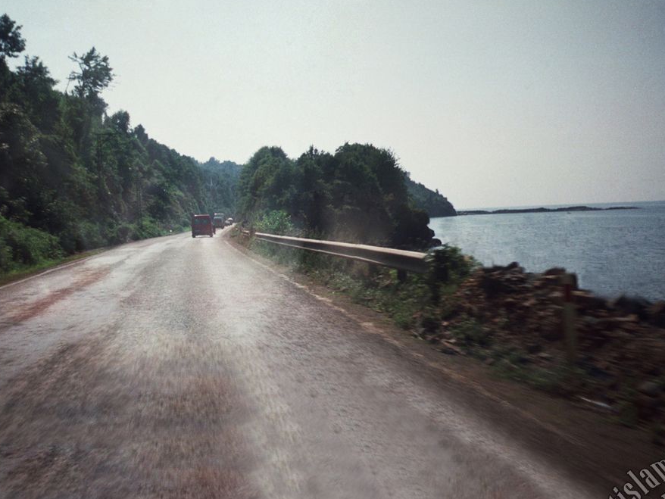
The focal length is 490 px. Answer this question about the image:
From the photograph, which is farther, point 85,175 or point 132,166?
point 132,166

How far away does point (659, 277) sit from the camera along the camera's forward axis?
12.7m

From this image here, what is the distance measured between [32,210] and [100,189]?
21.4 metres

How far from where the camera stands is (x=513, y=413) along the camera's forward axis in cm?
381

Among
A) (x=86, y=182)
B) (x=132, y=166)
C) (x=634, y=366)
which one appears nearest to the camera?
(x=634, y=366)

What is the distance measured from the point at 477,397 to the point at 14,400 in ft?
12.7

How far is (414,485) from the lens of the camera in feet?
8.61

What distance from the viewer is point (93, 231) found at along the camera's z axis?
124 feet

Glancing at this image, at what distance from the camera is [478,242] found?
24011mm

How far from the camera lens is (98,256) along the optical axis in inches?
980

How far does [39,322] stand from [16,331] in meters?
0.59

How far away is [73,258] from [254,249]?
927cm

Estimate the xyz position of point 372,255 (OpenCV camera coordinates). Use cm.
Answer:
(80, 13, 989)

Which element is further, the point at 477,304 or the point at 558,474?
the point at 477,304

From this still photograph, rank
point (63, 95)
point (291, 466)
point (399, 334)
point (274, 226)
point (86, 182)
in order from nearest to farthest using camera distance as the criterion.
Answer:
1. point (291, 466)
2. point (399, 334)
3. point (274, 226)
4. point (86, 182)
5. point (63, 95)

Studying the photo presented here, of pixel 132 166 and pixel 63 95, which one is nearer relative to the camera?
pixel 63 95

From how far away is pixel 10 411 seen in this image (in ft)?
12.0

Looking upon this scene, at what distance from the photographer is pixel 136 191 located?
257 feet

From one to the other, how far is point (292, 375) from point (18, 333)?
4.35 m

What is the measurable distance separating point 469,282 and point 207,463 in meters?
5.61

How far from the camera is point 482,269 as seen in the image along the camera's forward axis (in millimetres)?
7627

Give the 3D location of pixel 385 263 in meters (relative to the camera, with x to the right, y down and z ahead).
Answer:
(1.00, 0.28, 9.33)

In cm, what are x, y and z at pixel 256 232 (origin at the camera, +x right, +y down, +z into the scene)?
(-412, -89, 2611)
